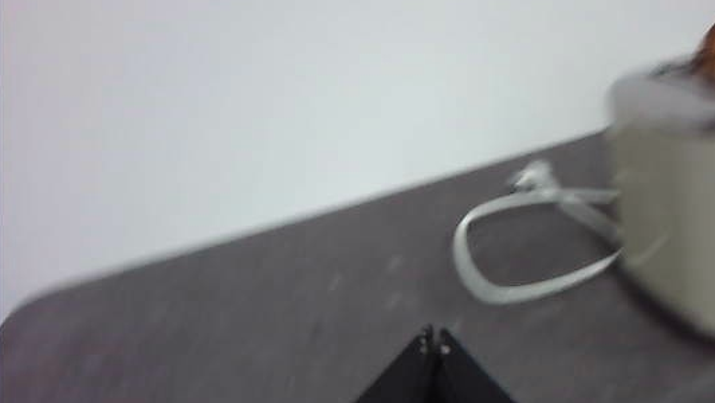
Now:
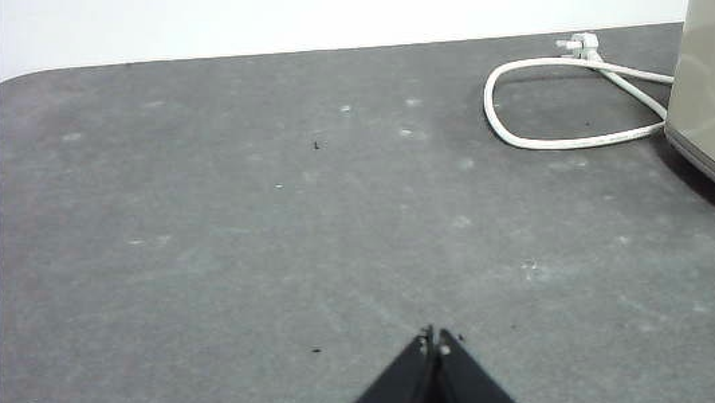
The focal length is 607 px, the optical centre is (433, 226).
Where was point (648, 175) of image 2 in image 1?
[618, 314]
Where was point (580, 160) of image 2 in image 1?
[555, 304]
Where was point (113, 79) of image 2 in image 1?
[115, 288]
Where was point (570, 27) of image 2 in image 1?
[524, 148]
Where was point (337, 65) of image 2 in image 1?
[319, 232]
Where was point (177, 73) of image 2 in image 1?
[174, 269]
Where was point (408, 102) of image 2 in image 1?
[390, 265]
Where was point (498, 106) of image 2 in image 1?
[472, 255]
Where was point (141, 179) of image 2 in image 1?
[161, 402]
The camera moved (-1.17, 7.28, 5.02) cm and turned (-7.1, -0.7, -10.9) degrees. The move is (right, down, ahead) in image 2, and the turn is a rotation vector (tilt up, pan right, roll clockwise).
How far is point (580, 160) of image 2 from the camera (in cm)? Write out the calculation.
Same point in image 1: (555, 304)
Lens distortion: small
Without the rotation = (555, 304) rotated by (7.1, 0.7, 10.9) degrees = (552, 251)
Shift in y = 251 - 160 = 91 px
Pixels from centre = 251 - 226 = 25 px
Depth = (focal length * move down - pixels from centre * move ahead) / shift = (607 * 7.28 - 25 * 5.02) / 91 = (4418.96 - 125.5) / 91 = 4293.46 / 91 = 47.2 cm
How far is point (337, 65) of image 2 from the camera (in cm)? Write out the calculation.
Same point in image 1: (319, 232)
Lens distortion: small
Without the rotation = (319, 232) rotated by (7.1, 0.7, 10.9) degrees = (334, 136)
Shift in y = 136 - 65 = 71 px
Pixels from centre = 136 - 226 = -90 px
Depth = (focal length * move down - pixels from centre * move ahead) / shift = (607 * 7.28 - (-90) * 5.02) / 71 = (4418.96 - (-451.8)) / 71 = 4870.76 / 71 = 68.6 cm
